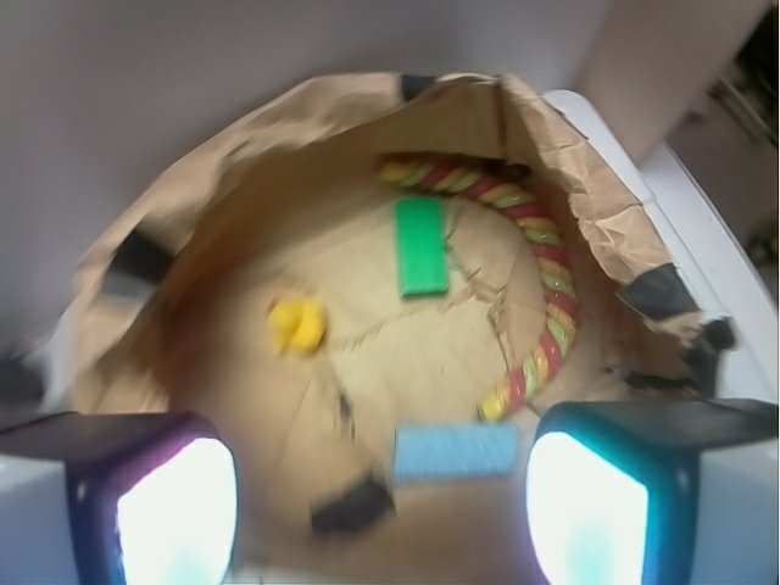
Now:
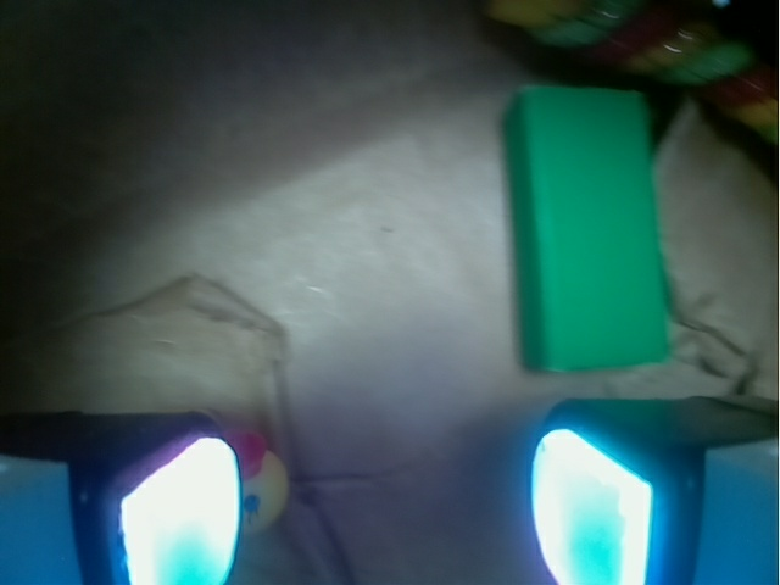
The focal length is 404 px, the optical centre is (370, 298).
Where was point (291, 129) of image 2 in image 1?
[317, 219]
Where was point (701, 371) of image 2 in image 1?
[477, 300]
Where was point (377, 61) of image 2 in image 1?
[345, 195]
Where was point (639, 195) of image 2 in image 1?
[436, 233]
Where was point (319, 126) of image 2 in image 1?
[327, 217]
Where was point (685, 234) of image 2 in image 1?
[468, 247]
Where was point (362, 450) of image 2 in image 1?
[342, 329]
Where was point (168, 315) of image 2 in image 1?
[274, 284]
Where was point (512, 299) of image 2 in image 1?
[397, 274]
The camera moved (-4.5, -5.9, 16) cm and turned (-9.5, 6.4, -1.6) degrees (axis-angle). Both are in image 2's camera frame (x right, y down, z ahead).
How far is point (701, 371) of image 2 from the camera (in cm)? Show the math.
Same point in image 1: (477, 300)
Lens distortion: too large to triangulate
Estimated depth ≈ 9.6 cm
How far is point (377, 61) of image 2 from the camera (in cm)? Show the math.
Same point in image 1: (345, 195)
Lens distortion: small
With the camera's turn undone = (345, 195) rotated by (9.5, -6.4, 1.6) degrees = (300, 116)
Shift in x = 300 - 377 = -77 px
Pixels from centre = 300 - 370 = -70 px
Depth = (focal length * move right - pixels from centre * move ahead) / shift = (404 * (-4.5) - (-70) * 16) / (-77) = (-1818 - (-1120)) / (-77) = -698 / (-77) = 9.1 cm
